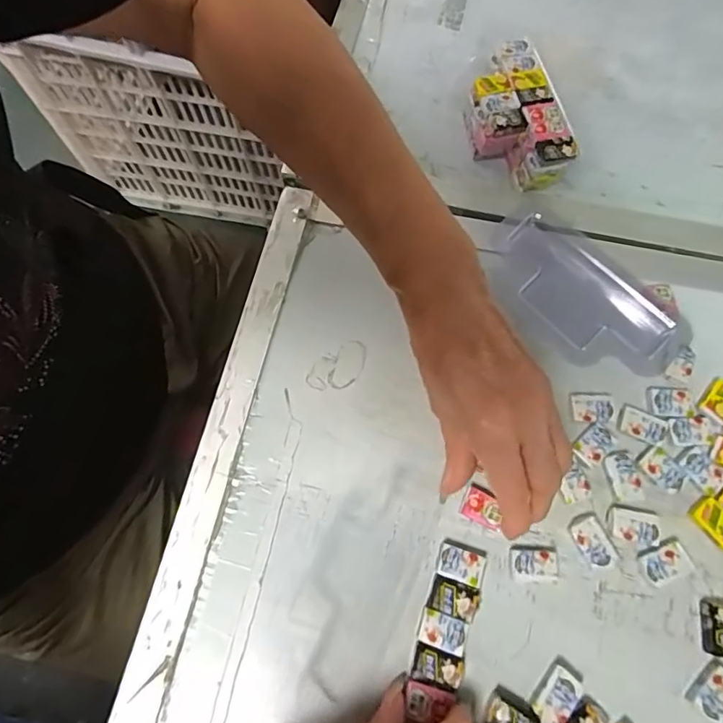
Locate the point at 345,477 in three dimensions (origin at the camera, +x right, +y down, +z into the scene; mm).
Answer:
(-10, 69, 326)

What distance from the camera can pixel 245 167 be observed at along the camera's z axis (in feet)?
3.096

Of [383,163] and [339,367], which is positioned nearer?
[383,163]

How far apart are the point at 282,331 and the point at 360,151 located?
144 mm

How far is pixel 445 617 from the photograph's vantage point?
0.298 m

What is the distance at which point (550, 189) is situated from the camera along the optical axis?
1.248 feet

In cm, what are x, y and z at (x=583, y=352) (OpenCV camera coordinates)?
(14.2, -0.8, 33.6)

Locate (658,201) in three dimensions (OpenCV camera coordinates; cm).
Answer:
(22.3, -12.2, 38.3)

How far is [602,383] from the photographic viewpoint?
0.334 meters

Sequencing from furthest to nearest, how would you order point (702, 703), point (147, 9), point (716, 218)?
1. point (716, 218)
2. point (702, 703)
3. point (147, 9)

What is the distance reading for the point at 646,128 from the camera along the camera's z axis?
403 millimetres

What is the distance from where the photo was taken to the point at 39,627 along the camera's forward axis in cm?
39.1

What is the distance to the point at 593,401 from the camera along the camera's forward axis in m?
0.330

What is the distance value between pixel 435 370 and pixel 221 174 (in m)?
0.865

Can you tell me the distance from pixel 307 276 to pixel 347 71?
0.148m

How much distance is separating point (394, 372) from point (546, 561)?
0.138 meters

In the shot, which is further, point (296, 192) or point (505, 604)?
point (296, 192)

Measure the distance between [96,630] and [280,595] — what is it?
0.604 ft

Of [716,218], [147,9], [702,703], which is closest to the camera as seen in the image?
[147,9]

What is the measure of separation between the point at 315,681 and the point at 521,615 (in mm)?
117

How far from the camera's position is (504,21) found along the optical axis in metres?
0.440

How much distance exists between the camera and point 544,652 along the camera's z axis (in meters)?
0.300
